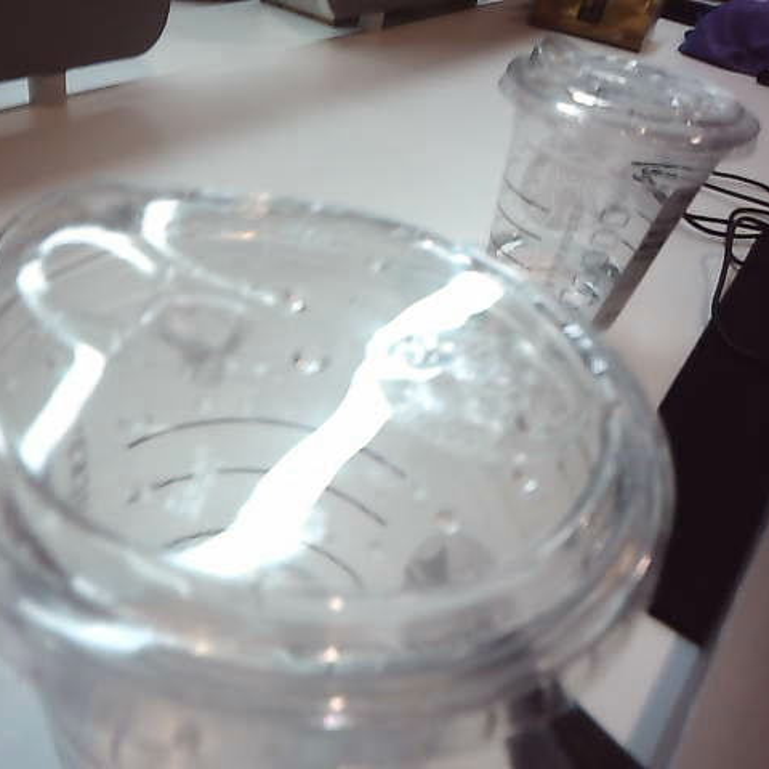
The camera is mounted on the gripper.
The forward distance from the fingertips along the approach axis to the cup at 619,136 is 216 mm.
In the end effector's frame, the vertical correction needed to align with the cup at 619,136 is 29 mm up.
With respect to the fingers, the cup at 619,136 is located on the right.
